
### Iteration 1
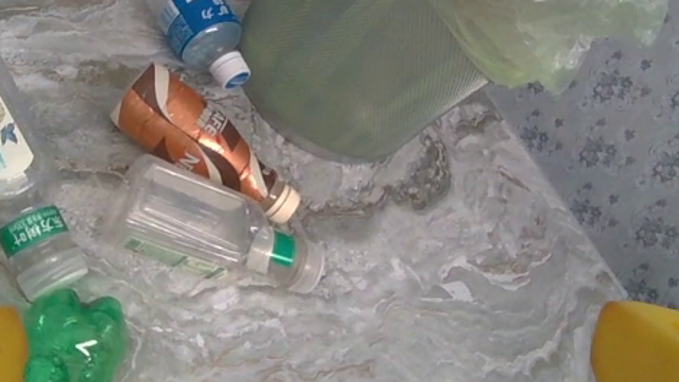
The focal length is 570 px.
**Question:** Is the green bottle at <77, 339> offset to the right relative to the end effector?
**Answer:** nope

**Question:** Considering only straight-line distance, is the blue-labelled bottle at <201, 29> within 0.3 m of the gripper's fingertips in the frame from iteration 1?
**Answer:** nope


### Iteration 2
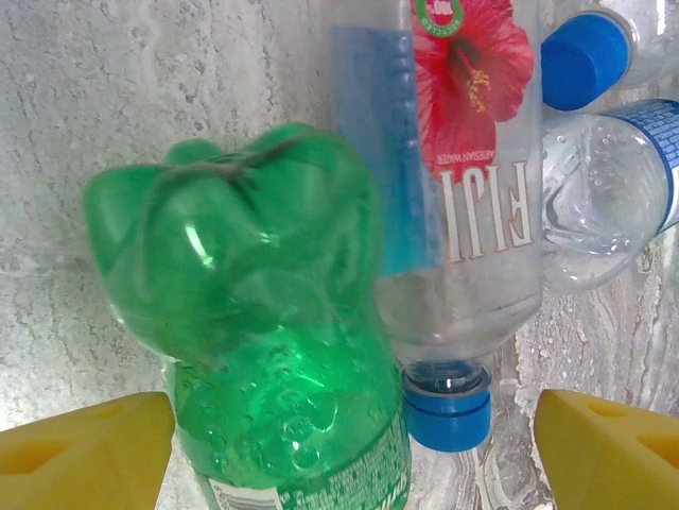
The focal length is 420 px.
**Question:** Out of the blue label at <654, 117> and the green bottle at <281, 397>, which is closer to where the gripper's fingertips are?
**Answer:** the green bottle

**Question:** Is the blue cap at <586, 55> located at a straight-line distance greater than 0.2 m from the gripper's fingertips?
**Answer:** nope

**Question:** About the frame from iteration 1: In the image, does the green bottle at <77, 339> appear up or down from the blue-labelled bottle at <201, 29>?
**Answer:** down

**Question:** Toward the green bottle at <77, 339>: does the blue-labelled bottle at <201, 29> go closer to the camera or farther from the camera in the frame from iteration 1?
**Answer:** closer

